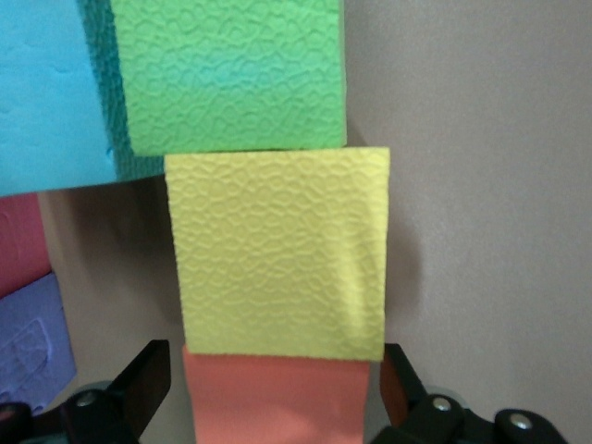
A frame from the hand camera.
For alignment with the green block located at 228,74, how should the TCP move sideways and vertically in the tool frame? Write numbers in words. Left one centimetre, up eleven centimetres.
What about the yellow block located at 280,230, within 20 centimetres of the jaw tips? Yes.
